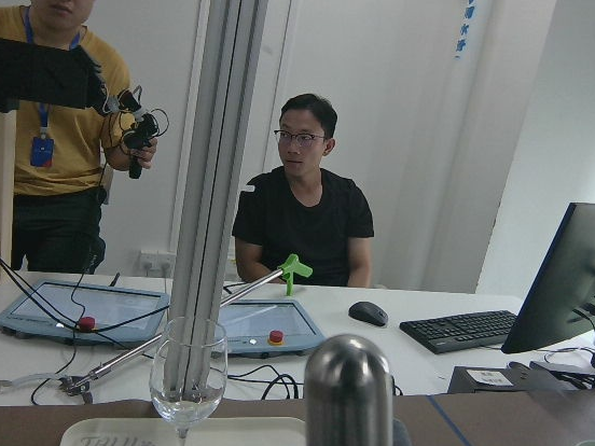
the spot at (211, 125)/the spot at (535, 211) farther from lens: The spot at (535, 211).
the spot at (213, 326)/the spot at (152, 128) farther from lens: The spot at (152, 128).
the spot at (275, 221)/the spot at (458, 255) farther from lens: The spot at (458, 255).
